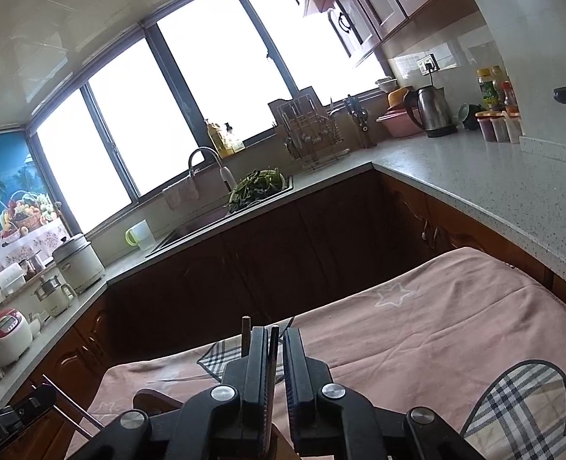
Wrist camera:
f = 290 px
What's the range from the camera to the spot at <384, 52>? Tell me briefly. Answer: Approximately 154 centimeters.
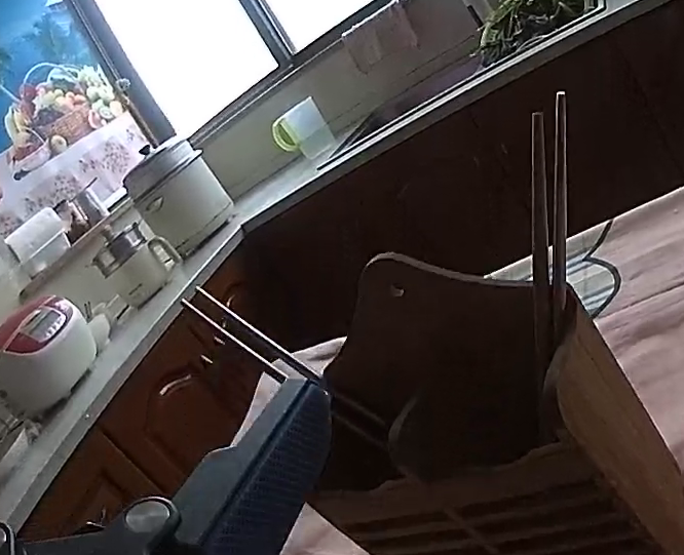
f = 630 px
What's the range from the camera to the spot at <157, 118>? Tell me briefly. Answer: Approximately 249 centimeters.
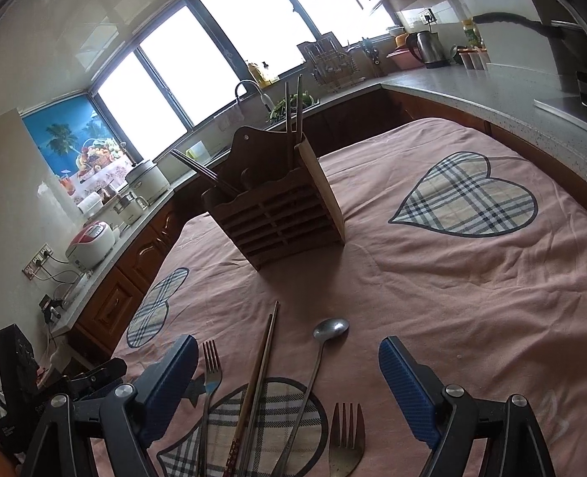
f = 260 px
What's the range from the camera to the spot at <330, 217>? Tell me briefly. Answer: Approximately 31 centimeters.
